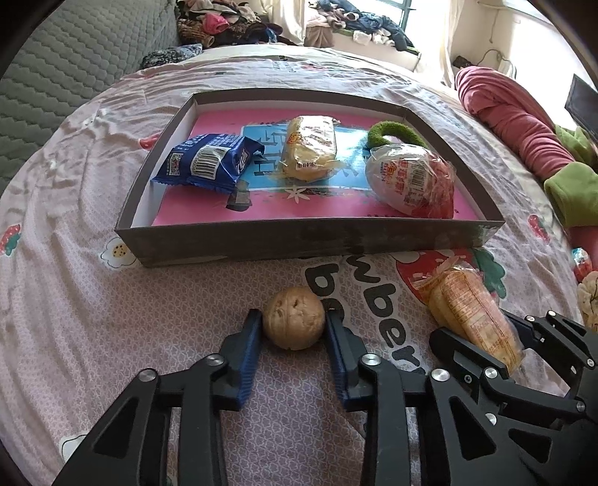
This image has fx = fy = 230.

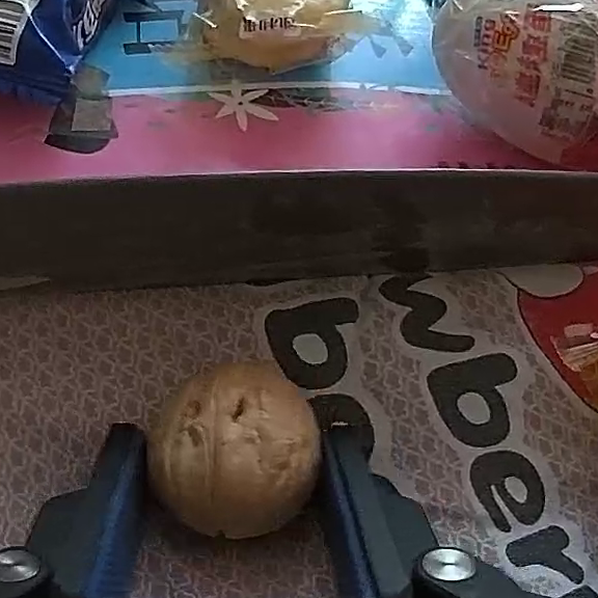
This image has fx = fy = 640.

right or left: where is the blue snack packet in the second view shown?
Left
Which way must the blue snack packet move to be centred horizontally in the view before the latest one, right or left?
Right
